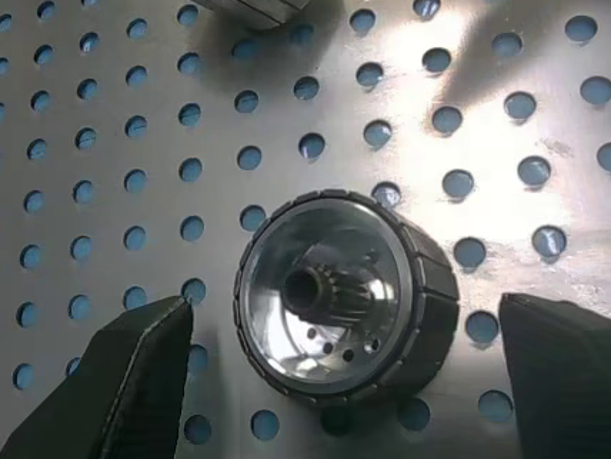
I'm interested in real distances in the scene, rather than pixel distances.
| Euclidean distance point (x=464, y=258) to point (x=543, y=146) | 3 cm |
| point (x=451, y=166) depth value | 12 cm |
| lens-to-point (x=279, y=52) distance | 14 cm |
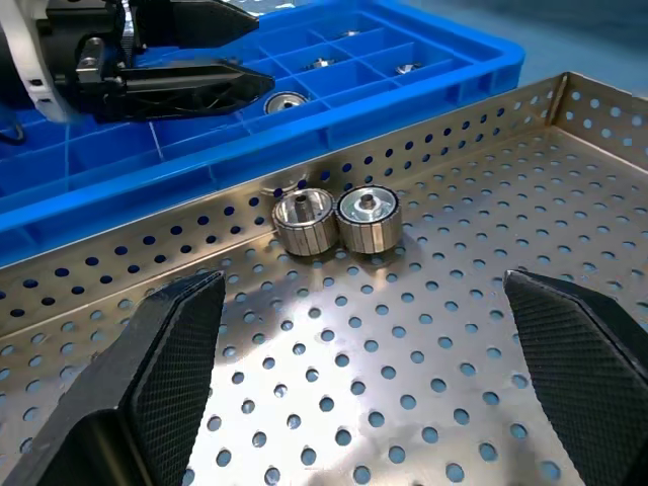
| Euclidean distance point (x=31, y=48) to point (x=470, y=51) | 27 cm |
| point (x=632, y=132) depth value | 25 cm |
| lens-to-point (x=432, y=334) distance | 18 cm |
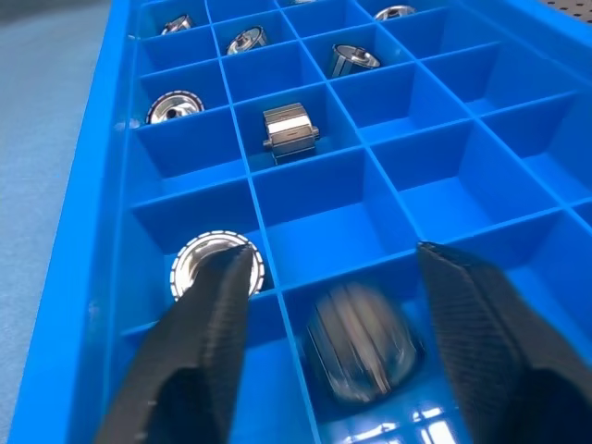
| Euclidean distance point (x=469, y=258) to point (x=159, y=167) | 17 cm |
| point (x=548, y=244) depth value | 13 cm |
| lens-to-point (x=159, y=167) distance | 20 cm |
